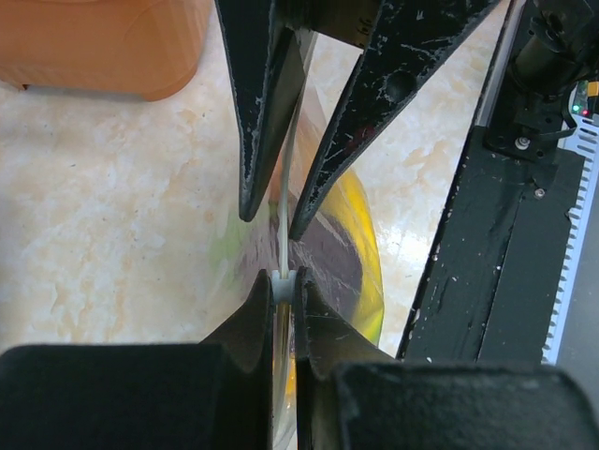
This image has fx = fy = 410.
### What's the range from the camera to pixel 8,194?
About 15.4 in

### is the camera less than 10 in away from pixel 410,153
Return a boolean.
False

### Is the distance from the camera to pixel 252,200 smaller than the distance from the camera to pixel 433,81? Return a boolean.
True

